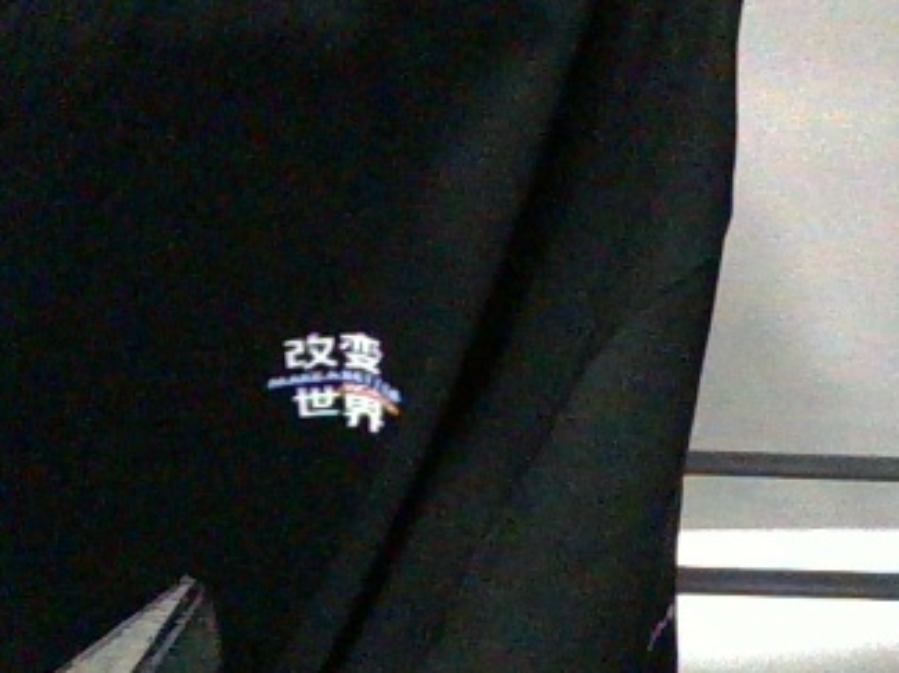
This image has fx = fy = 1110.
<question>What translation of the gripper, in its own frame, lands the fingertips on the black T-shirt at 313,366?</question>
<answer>left by 78 mm, down by 75 mm, forward by 198 mm</answer>
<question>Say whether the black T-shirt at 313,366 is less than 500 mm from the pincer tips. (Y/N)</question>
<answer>Y</answer>
